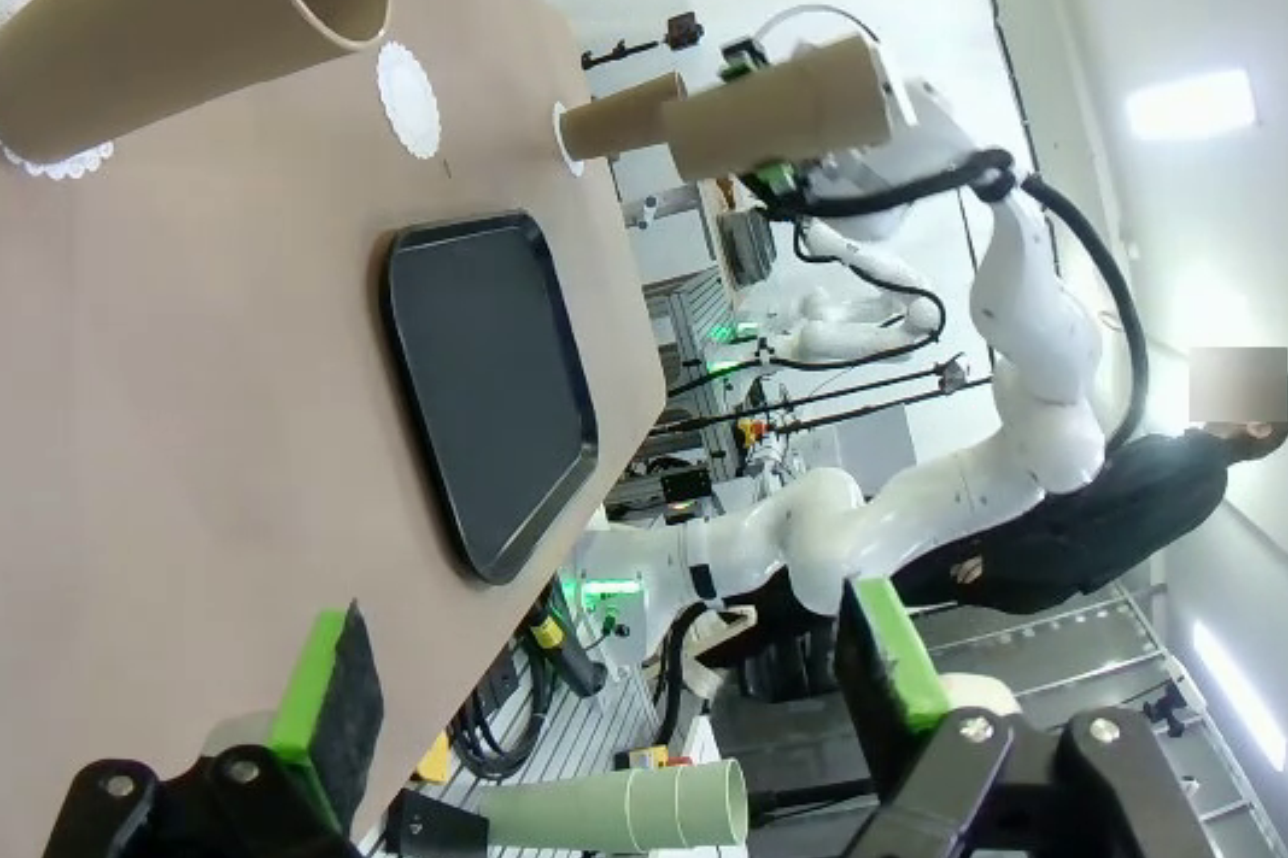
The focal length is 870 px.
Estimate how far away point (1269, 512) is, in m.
2.441
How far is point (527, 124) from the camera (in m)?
0.962
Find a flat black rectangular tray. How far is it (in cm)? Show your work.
Location: (490, 394)
Endpoints: (447, 224), (539, 541)
Span in the image = sqrt((539 - 447)**2 + (541 - 224)**2) = 330 px
Physical span ~ 26.2 cm
Distance from the camera = focal length * physical span / span in the image = 870 * 26.2 / 330 = 69.1 cm
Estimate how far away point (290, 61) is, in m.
0.261
